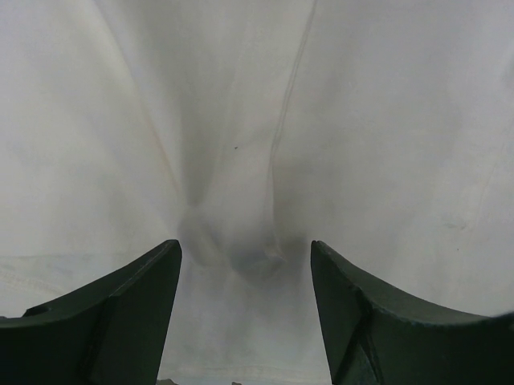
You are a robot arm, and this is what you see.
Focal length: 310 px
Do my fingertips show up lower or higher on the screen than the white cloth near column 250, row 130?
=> Lower
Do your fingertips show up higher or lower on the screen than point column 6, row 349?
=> Higher
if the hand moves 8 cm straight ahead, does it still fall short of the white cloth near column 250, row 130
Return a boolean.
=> False
